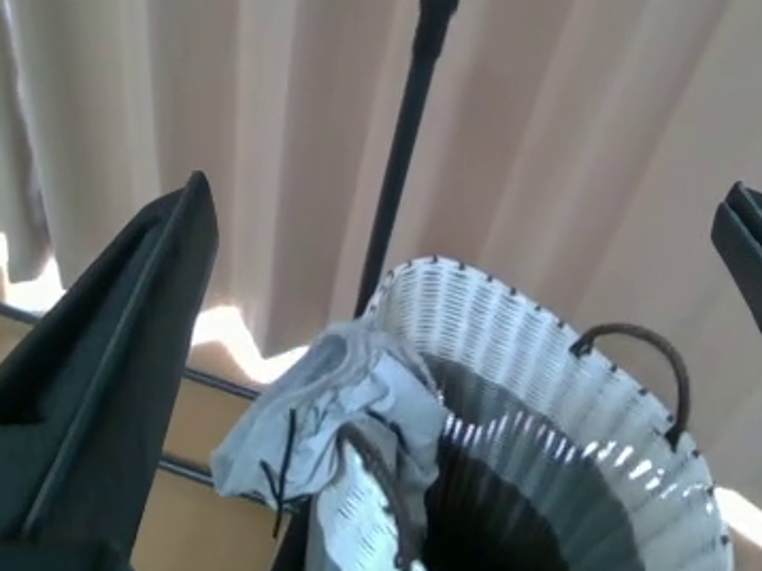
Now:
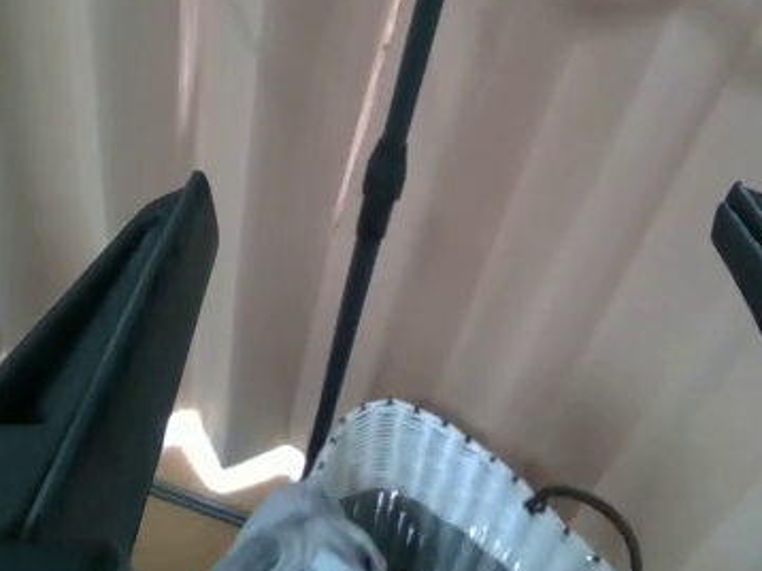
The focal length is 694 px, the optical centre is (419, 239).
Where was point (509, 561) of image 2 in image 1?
[553, 410]
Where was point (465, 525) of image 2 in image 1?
[509, 380]
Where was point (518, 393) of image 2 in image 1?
[556, 270]
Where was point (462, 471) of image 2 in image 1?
[507, 326]
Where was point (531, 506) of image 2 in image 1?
[576, 349]
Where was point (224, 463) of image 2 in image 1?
[265, 353]
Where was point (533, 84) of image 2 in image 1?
out of view
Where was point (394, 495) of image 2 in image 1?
[438, 358]
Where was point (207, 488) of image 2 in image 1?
[248, 378]
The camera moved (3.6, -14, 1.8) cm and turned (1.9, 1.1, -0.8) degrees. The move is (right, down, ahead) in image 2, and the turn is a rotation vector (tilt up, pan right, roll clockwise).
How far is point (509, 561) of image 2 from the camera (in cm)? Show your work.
Match in image 1: (553, 410)
Lens distortion: small
With the camera's turn undone = (553, 410) rotated by (-1.9, -1.1, 0.8) degrees = (538, 436)
Parallax in y = 436 - 561 = -125 px
Pixels from centre = 436 - 239 = 197 px
Depth = (focal length * move down - pixels from centre * move ahead) / parallax = (694 * (-14) - 197 * 1.8) / (-125) = (-9716 - 354.6) / (-125) = -10070.6 / (-125) = 80.6 cm
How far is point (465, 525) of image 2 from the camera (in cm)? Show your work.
Match in image 1: (509, 380)
Lens distortion: small
With the camera's turn undone = (509, 380) rotated by (-1.9, -1.1, 0.8) degrees = (494, 405)
Parallax in y = 405 - 525 = -120 px
Pixels from centre = 405 - 239 = 166 px
Depth = (focal length * move down - pixels from centre * move ahead) / parallax = (694 * (-14) - 166 * 1.8) / (-120) = (-9716 - 298.8) / (-120) = -10014.8 / (-120) = 83.5 cm
